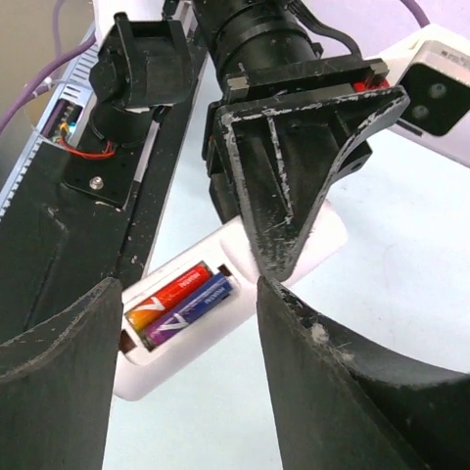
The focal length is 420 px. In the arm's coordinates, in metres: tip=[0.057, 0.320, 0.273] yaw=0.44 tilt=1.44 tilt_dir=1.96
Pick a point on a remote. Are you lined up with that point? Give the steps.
Remote: pixel (195, 342)
Going straight down, the gripper lands at: (148, 330)
Gap right in the image: about 0.023 m
Gap up in the image: about -0.003 m
Image right, in the arm's axes = (cos(yaw), sin(yaw)) = (cos(0.44), sin(0.44)) = (0.905, 0.426)
Image up, in the arm's axes = (-sin(yaw), cos(yaw)) = (-0.426, 0.905)
Move = gap right * image right + gap up * image up = 0.023 * (0.905, 0.426) + (-0.003) * (-0.426, 0.905) = (0.022, 0.007) m
New position = tip + move = (0.057, 0.320) + (0.022, 0.007) = (0.079, 0.327) m
Length of the move = sqrt(0.022^2 + 0.007^2) = 0.023 m
Lined up (within 0.02 m)? 0.023 >= 0.02, so no
